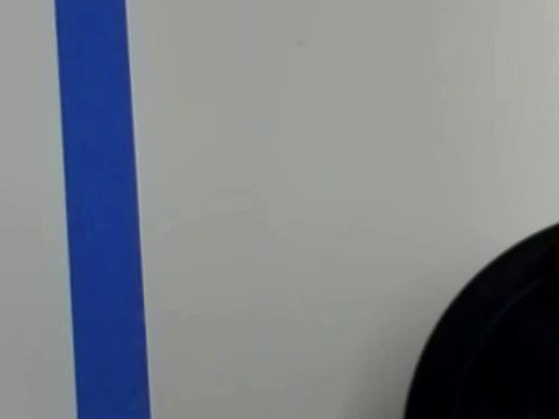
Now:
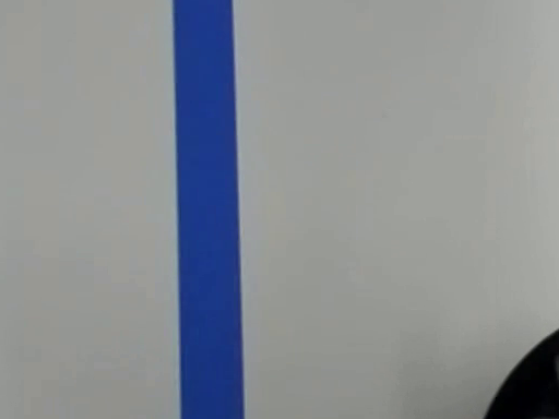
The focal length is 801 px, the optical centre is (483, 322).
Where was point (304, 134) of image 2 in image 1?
[199, 75]
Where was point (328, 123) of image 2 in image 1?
[227, 61]
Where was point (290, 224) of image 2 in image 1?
[189, 181]
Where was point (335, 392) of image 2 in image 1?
[252, 375]
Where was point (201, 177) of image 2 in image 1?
[81, 130]
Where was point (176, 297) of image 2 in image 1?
[60, 273]
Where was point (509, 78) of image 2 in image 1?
out of view
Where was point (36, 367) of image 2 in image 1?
out of view
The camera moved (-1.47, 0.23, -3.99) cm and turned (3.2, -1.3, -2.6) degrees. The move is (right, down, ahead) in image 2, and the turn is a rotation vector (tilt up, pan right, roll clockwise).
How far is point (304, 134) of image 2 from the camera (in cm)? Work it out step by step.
Match in image 1: (199, 75)
Lens distortion: small
With the camera's turn undone = (199, 75) rotated by (-3.2, 1.3, 2.6) degrees = (234, 113)
Disparity in x = 234 - 304 = -70 px
Pixels from centre = 234 - 483 = -249 px
Depth = (focal length * move right - pixels from centre * move ahead) / disparity = (801 * (-1.47) - (-249) * (-3.99)) / (-70) = (-1177.47 - 993.51) / (-70) = -2170.98 / (-70) = 31.0 cm
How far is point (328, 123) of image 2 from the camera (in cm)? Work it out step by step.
Match in image 1: (227, 61)
Lens distortion: small
With the camera's turn undone = (227, 61) rotated by (-3.2, 1.3, 2.6) degrees = (262, 101)
Disparity in x = 262 - 328 = -66 px
Pixels from centre = 262 - 483 = -221 px
Depth = (focal length * move right - pixels from centre * move ahead) / disparity = (801 * (-1.47) - (-221) * (-3.99)) / (-66) = (-1177.47 - 881.79) / (-66) = -2059.26 / (-66) = 31.2 cm
